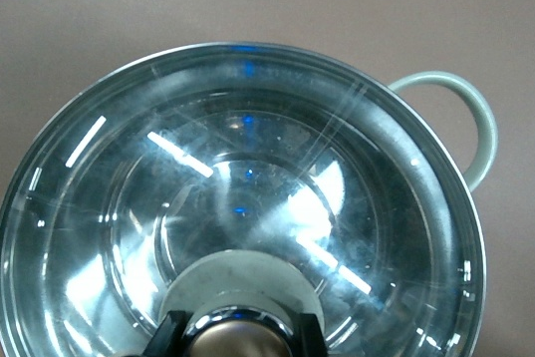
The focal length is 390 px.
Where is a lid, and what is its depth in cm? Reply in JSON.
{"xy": [201, 152], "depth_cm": 21.4}
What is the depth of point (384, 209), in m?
0.207
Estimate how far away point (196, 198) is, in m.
0.224
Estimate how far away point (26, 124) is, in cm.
30.3
